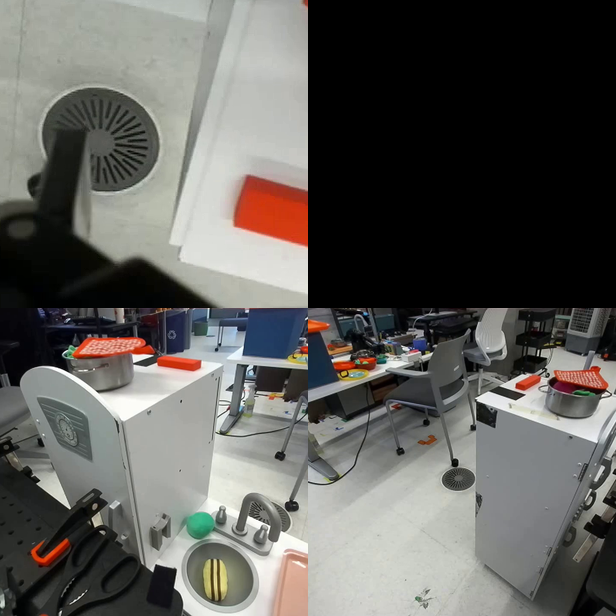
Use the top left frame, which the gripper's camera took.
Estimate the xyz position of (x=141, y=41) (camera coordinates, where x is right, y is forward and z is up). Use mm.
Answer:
(-23, 1321, 206)

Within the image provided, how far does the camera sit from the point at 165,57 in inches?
52.38

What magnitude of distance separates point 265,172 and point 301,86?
60mm

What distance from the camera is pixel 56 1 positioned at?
1304mm

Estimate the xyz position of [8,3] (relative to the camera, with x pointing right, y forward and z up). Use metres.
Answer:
(-0.266, 1.322, 0.276)

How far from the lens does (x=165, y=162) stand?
1.449 m

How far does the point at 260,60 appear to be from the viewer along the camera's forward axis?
39.3 cm

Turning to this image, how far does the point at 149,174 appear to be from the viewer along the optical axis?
144.2 centimetres

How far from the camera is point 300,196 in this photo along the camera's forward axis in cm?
43.0

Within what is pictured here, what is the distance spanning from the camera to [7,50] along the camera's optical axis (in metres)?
1.372

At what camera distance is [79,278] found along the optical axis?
99 mm

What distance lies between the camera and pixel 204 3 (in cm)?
77.9

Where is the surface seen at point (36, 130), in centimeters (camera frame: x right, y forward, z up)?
(-23.3, 145.5, 4.8)
